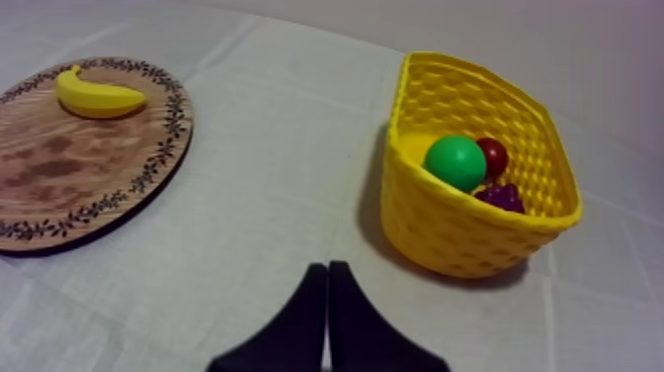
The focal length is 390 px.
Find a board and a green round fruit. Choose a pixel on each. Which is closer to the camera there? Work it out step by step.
Board: pixel (88, 167), depth: about 31.2 cm
Green round fruit: pixel (455, 161), depth: about 36.3 cm
Depths: 31.2 < 36.3
Closer: board
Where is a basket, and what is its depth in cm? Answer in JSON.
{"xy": [466, 237], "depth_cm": 27.0}
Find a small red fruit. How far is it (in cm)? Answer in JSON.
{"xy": [494, 150], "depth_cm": 39.8}
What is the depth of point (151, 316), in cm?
23.9
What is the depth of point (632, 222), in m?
0.452
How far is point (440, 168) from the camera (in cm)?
36.8
